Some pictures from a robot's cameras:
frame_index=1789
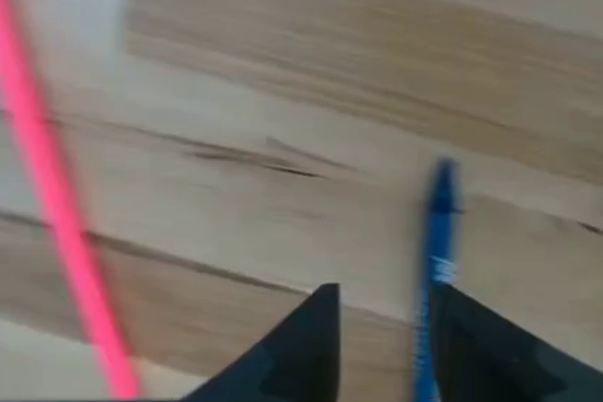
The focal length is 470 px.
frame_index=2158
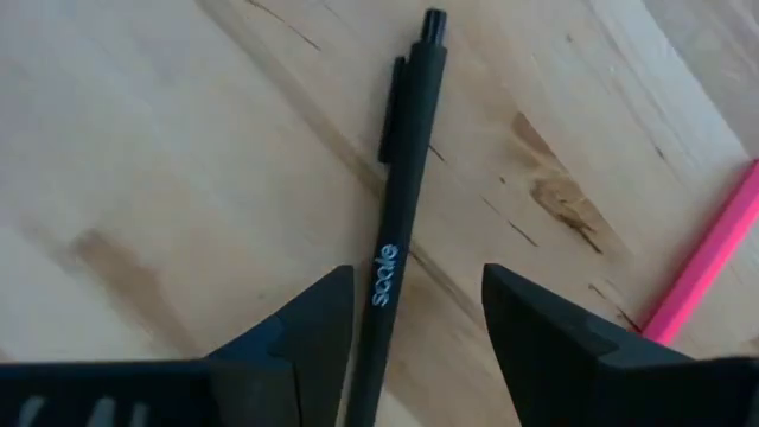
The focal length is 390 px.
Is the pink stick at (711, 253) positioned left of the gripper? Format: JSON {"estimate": false}
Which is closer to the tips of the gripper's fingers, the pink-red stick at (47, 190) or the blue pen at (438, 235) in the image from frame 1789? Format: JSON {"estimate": "blue pen"}
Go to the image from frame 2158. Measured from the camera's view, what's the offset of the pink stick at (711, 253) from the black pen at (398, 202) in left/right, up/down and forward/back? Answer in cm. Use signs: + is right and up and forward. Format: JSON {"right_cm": 9.7, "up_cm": -1.6, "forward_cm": 0.9}
